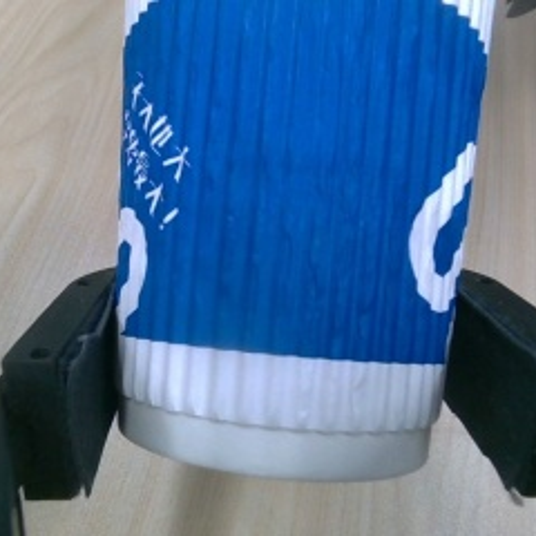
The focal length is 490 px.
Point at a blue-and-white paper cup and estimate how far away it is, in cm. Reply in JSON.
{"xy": [300, 117], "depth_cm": 6.0}
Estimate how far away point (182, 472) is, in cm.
14.6
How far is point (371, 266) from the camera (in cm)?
6.2
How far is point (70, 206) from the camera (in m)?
0.188
